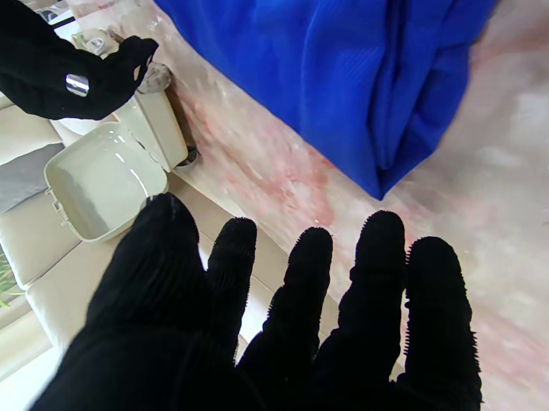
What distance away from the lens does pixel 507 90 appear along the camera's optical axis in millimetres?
156

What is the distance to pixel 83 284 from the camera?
1.732ft

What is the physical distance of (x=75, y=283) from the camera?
0.530 meters

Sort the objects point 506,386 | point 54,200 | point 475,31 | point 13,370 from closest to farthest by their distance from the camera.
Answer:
1. point 475,31
2. point 506,386
3. point 13,370
4. point 54,200

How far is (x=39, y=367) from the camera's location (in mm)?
454

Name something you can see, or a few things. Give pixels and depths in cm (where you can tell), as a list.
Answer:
- shirt (350, 72)
- suitcase (103, 179): 65.3 cm

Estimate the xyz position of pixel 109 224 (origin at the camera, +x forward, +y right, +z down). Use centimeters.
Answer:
(58.9, -31.8, 3.6)

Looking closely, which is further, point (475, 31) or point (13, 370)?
point (13, 370)

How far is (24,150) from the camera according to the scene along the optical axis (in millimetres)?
733

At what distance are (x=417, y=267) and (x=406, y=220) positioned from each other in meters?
0.149

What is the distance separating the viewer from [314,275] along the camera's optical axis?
0.135 m

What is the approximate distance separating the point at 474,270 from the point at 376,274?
154 mm

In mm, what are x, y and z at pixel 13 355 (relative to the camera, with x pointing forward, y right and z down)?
(462, -414, 238)

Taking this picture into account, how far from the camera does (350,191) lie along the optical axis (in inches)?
11.40

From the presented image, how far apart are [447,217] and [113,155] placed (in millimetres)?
675

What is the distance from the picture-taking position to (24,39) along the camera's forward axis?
0.214 meters

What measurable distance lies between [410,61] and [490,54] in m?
0.033

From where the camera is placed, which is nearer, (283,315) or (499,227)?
(283,315)
